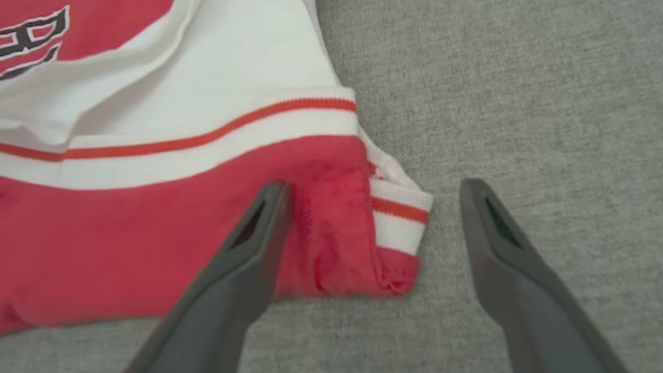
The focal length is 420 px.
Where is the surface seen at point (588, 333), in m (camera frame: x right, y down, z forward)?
(0.041, 0.023, 0.066)

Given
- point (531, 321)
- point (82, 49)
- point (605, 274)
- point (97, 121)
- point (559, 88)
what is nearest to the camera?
point (531, 321)

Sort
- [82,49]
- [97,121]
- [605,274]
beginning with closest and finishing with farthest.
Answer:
1. [605,274]
2. [97,121]
3. [82,49]

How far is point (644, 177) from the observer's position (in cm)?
10.0

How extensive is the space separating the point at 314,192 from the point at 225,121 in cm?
3.8

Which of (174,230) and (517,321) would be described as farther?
(174,230)

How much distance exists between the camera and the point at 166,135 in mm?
136

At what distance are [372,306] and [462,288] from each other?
0.075 ft

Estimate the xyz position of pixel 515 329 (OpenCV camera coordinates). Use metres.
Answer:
(0.032, 0.025, 0.075)

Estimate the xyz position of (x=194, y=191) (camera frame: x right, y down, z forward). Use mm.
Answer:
(-40, 1, 126)

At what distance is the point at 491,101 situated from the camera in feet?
0.398

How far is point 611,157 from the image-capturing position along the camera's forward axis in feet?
0.343

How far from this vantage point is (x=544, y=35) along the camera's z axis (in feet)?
0.409

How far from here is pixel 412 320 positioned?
105 millimetres

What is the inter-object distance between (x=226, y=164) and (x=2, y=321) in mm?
89

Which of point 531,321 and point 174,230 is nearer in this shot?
point 531,321

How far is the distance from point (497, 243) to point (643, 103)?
65mm

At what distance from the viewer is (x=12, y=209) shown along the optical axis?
149 millimetres

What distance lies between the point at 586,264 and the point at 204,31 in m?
0.138

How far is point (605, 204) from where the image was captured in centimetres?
10.1

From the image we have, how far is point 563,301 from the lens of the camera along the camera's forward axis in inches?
2.80

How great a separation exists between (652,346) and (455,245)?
0.153 ft

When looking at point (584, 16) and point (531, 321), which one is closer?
point (531, 321)
